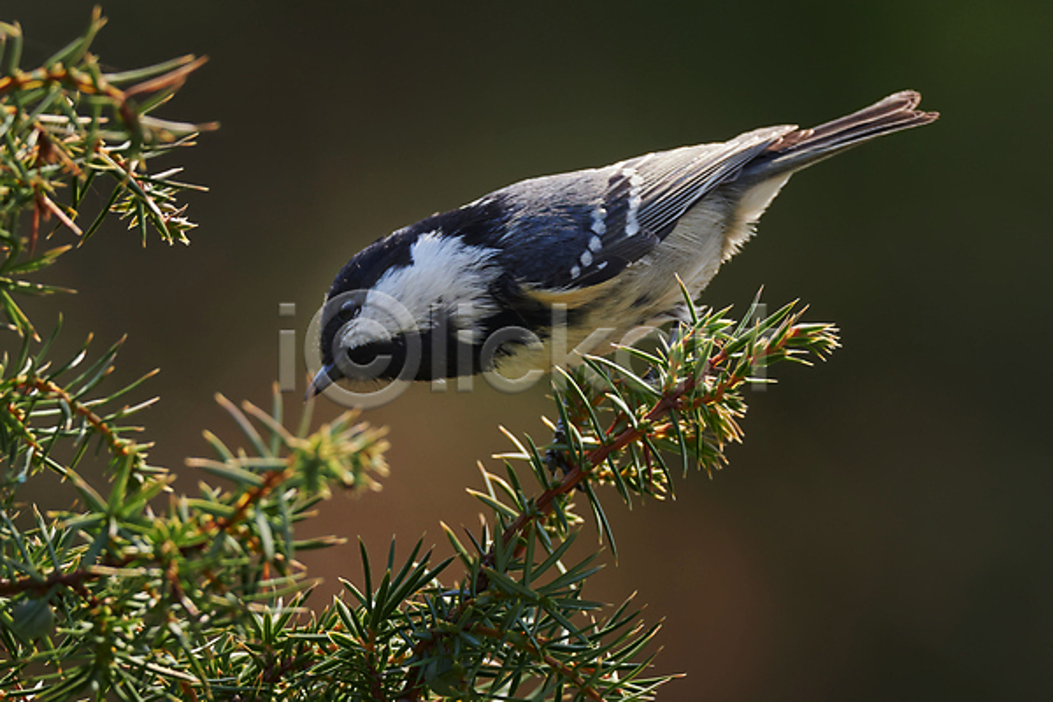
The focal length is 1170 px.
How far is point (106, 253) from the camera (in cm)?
24.2
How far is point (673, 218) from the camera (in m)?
0.204
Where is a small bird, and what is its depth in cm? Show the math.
Pixel: (565, 255)
Edge pixels: (323, 350), (934, 113)
Size in the image = √((934 − 323)² + (350 − 113)²) = 655 px
Actual size ≈ 10.5 cm
Distance from the camera = focal length × actual size / size in the image = 1170 × 10.5 / 655 = 18.8 cm
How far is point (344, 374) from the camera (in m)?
0.181
